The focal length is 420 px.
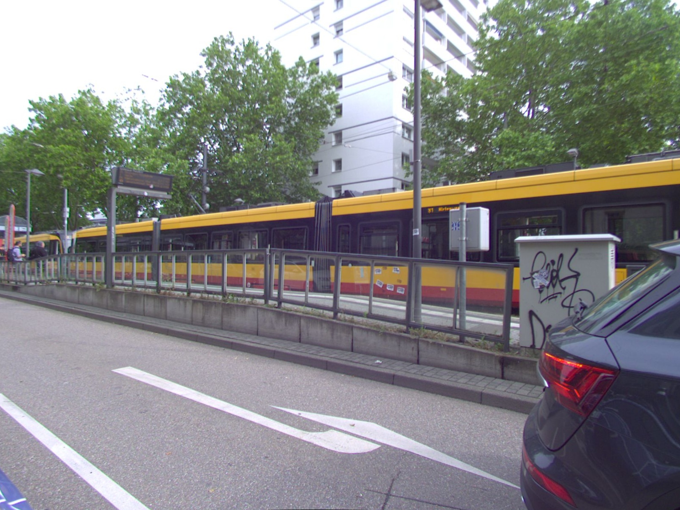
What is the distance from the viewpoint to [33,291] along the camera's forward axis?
14508 millimetres

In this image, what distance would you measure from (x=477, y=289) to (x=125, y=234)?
64.5ft

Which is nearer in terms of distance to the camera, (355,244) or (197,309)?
(197,309)

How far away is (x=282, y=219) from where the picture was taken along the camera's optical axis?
1520cm

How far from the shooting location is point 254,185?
37015 millimetres

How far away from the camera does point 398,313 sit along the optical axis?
639cm

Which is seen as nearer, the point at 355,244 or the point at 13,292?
the point at 355,244

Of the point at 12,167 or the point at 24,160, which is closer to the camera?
the point at 24,160

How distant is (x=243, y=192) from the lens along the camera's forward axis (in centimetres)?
3579

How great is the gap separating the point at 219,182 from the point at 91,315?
32.7m

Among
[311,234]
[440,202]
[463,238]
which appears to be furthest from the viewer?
[311,234]

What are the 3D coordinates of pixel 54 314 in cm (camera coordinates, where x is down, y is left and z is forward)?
(157, 770, 1108)

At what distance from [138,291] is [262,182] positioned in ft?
86.3

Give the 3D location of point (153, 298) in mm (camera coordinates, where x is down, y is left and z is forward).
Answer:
(948, 4146, 9234)

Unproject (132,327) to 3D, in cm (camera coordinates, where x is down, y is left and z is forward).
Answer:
(149, 438, 877)

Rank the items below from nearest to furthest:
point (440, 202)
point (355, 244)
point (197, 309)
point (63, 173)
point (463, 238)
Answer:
1. point (463, 238)
2. point (197, 309)
3. point (440, 202)
4. point (355, 244)
5. point (63, 173)

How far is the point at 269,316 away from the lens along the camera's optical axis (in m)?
6.78

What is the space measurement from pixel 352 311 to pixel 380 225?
6886mm

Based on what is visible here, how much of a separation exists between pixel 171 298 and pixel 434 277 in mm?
6633

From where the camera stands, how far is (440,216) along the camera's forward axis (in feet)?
37.5

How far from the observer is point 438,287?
37.4 feet

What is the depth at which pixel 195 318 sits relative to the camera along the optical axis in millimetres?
8141

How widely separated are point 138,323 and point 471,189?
845 centimetres
